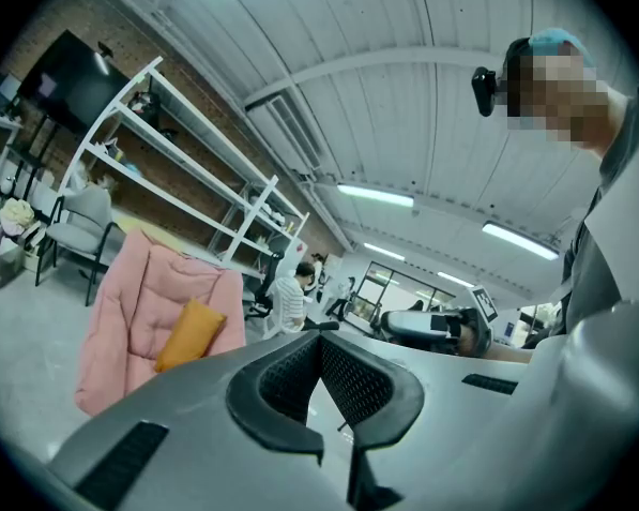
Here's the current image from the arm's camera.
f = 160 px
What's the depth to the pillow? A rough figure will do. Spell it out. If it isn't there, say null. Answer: Fifty-two centimetres
